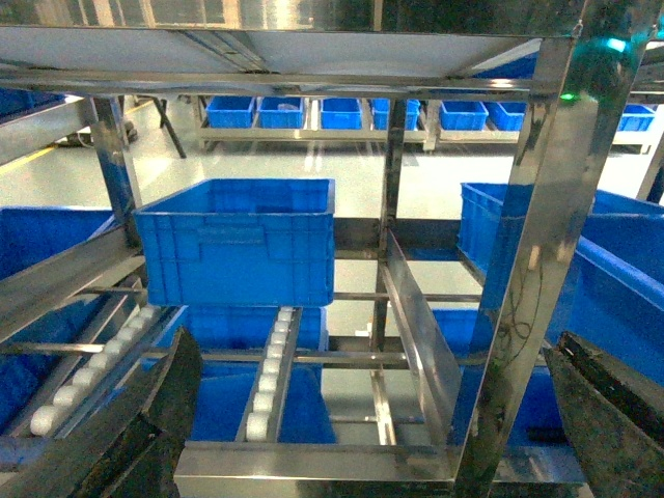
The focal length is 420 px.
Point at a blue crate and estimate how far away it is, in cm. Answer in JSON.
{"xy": [229, 243], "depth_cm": 66.6}
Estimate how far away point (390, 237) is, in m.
1.036
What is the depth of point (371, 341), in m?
1.288
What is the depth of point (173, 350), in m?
0.092
